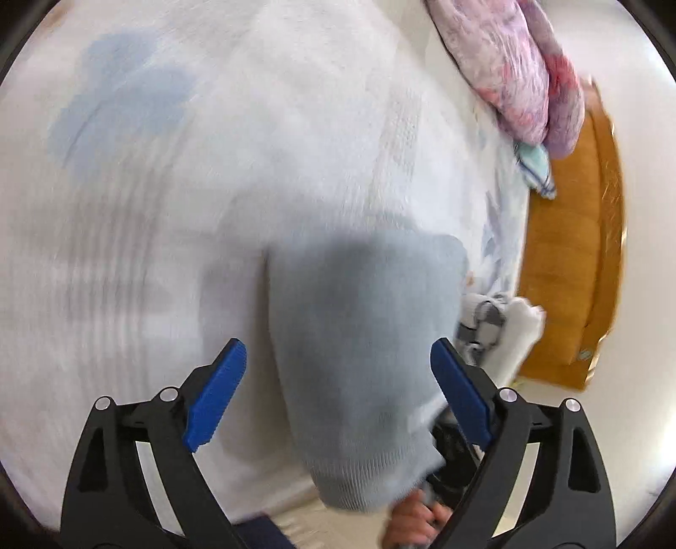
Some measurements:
Between the point at (x=354, y=127) and the point at (x=169, y=259), which is further from where the shot was taken?

the point at (x=354, y=127)

The point at (x=328, y=156) — depth?

192 mm

From the camera, how far is the point at (x=358, y=51)?

186 mm

I'm checking: the point at (x=299, y=236) further than 300 mm from the camera? Write 1 for yes and 0 for no.

0

